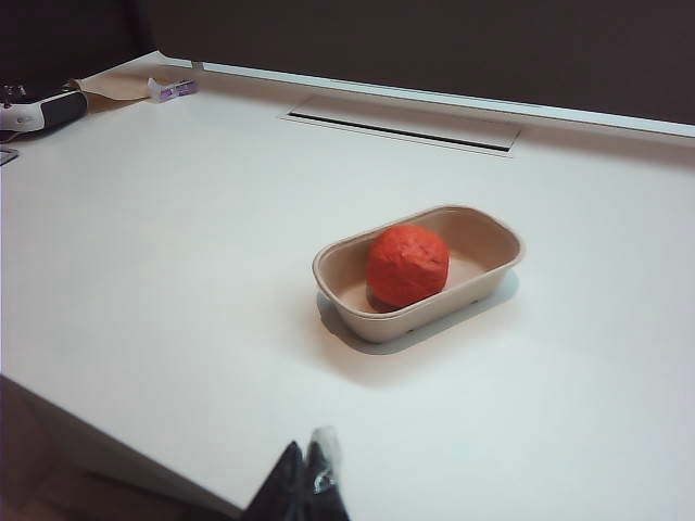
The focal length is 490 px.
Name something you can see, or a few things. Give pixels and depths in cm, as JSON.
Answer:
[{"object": "paper lunchbox", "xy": [478, 284], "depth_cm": 41.5}]

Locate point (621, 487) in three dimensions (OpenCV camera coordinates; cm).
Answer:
(17.0, 14.6, 31.5)

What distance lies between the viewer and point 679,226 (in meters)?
0.535

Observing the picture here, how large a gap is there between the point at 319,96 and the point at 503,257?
56.2 cm

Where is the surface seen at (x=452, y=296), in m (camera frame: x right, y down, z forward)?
(0.081, 0.031, 0.406)

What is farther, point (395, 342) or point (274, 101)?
point (274, 101)

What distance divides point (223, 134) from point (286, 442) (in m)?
0.565

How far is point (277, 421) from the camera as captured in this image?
0.363m

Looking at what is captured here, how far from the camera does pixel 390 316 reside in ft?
1.233

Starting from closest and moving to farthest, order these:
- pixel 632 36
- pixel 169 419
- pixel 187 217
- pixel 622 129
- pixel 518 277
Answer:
pixel 169 419 → pixel 518 277 → pixel 187 217 → pixel 632 36 → pixel 622 129

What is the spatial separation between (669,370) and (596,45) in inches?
18.78

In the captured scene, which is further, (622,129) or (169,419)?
(622,129)

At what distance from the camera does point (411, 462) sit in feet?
1.096

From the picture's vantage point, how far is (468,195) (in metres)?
0.604

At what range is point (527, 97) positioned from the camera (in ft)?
2.477

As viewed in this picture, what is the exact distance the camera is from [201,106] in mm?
877

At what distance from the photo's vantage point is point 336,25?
0.825 metres

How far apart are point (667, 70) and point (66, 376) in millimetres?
772
